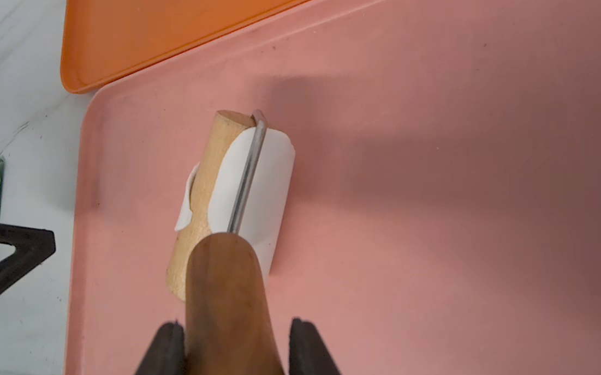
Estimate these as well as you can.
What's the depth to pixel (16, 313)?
around 332mm

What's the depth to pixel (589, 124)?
around 158mm

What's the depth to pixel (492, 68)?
around 171mm

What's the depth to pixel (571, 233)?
around 160mm

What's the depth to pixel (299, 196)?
around 207mm

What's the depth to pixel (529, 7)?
around 167mm

